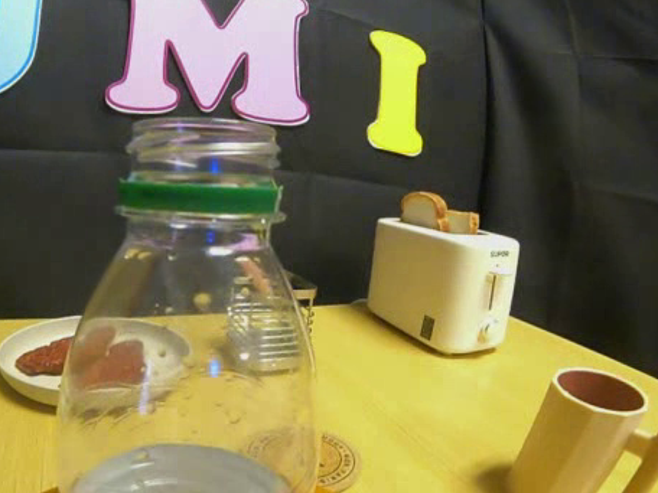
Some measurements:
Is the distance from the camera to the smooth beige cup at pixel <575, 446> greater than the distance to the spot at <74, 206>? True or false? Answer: false
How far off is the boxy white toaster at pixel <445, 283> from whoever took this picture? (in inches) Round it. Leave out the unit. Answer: 23
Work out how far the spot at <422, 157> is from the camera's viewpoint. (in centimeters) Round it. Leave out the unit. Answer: 99
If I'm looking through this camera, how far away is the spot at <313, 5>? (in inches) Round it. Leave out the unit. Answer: 31
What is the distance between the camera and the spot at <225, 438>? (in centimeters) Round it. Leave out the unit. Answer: 8
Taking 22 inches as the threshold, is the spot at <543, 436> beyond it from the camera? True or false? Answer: false
